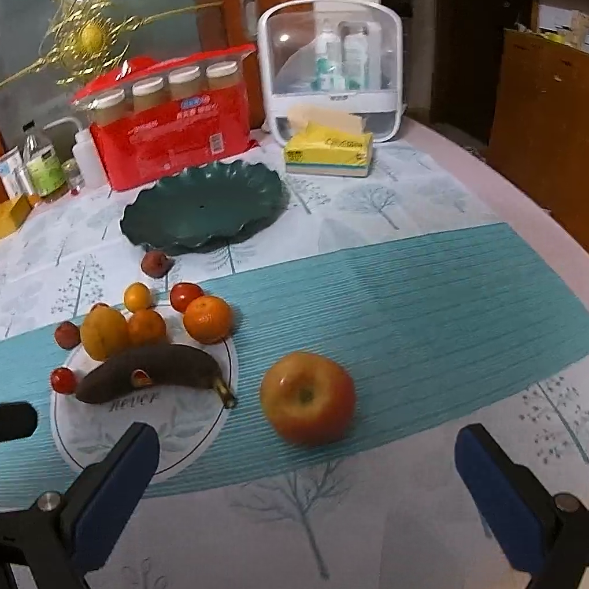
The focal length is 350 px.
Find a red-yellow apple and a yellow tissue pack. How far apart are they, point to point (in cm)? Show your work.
Red-yellow apple: pixel (307, 393), depth ~ 23.2 cm
Yellow tissue pack: pixel (320, 150), depth ~ 51.0 cm
Offset across the image ~ 31.9 cm
Depth offset = 51.0 - 23.2 = 27.8 cm
Total distance = sqrt(offset across the image**2 + depth offset**2) = sqrt(31.9**2 + 27.8**2) = 42.3 cm
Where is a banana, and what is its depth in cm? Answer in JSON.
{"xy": [143, 367], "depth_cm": 28.1}
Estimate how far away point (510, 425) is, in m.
0.25
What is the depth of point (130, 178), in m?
0.56
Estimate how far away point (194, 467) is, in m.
0.25
